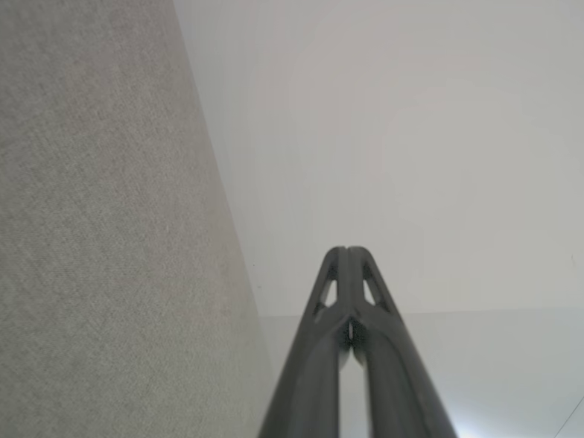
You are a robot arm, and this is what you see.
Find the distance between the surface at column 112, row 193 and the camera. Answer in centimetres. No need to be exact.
24 centimetres
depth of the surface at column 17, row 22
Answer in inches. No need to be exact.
7 inches
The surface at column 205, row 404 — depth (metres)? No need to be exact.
0.36 metres
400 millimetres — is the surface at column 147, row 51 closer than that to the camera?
Yes
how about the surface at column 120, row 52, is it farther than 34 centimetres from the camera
No
